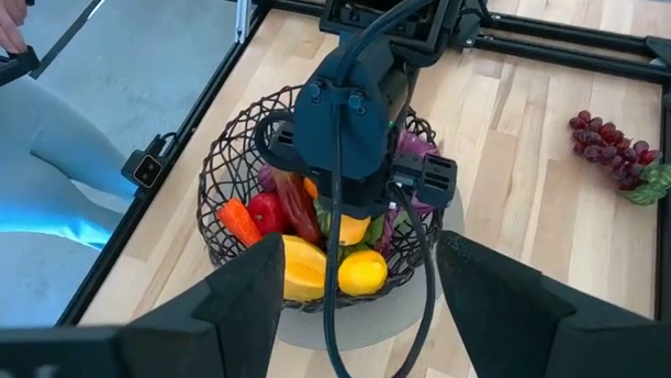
the spot at (330, 131)/the spot at (217, 86) farther from lens:
The spot at (217, 86).
distance from camera to the spot at (154, 301):
503 millimeters.
camera range to the spot at (305, 130):
228 millimeters.
the spot at (615, 253) z-depth:
475 millimeters.
nearer the camera, the spot at (156, 74) or the spot at (96, 307):
The spot at (96, 307).
the spot at (156, 74) to the spot at (330, 131) straight line:
1984 millimeters.
